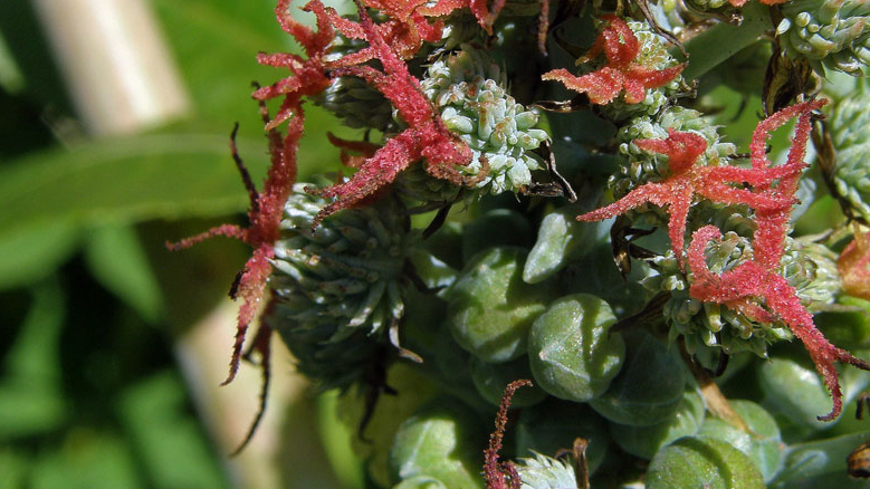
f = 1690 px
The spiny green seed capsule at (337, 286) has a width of 0.9cm.
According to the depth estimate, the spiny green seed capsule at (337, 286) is 11.5cm from the camera.
